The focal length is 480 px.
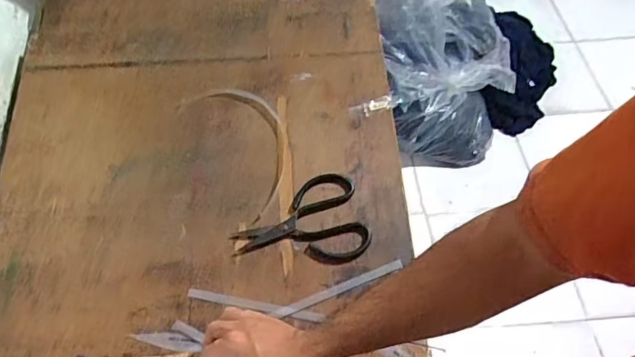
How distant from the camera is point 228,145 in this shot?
2.462 ft

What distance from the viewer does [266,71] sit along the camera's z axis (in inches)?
32.16

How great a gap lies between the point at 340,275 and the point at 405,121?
1054 millimetres

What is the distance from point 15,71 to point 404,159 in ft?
3.95

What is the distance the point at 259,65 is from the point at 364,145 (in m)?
0.23

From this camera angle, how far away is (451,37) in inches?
70.89

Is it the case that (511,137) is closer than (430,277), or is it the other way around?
(430,277)

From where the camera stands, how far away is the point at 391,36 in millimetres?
1760

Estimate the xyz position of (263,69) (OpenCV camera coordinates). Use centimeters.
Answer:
(-9.0, -17.8, 82.0)

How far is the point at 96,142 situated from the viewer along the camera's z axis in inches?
29.47

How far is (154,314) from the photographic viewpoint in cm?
62.5

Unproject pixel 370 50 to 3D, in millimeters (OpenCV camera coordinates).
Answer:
(87, -211, 840)

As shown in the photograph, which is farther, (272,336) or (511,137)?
(511,137)

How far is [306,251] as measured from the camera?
2.192 ft

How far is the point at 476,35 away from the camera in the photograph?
1.81 m

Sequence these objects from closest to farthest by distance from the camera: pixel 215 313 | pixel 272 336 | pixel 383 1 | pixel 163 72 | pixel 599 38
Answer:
pixel 272 336
pixel 215 313
pixel 163 72
pixel 383 1
pixel 599 38

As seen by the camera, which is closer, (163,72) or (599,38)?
(163,72)

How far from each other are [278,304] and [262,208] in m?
0.14

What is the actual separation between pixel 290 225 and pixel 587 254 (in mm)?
416

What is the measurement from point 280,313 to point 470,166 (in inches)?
51.16

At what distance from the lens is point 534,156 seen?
1.86 meters

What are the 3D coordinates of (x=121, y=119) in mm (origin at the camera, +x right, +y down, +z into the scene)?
(-312, -92, 770)

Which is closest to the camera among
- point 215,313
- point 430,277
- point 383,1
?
point 430,277
